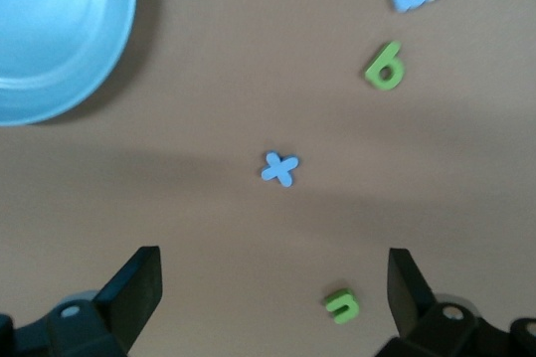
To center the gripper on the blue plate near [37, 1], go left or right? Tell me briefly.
The blue plate near [37, 1] lies to the gripper's left.

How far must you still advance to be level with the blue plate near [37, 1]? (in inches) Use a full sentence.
The approach-axis offset between the TCP and the blue plate near [37, 1] is 4.4 inches.

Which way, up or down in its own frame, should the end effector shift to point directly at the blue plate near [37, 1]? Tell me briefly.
It's up in the gripper's frame.

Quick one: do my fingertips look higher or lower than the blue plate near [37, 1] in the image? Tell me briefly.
In the image, the fingertips appear lower than the blue plate near [37, 1].

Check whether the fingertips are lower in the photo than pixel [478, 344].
No.

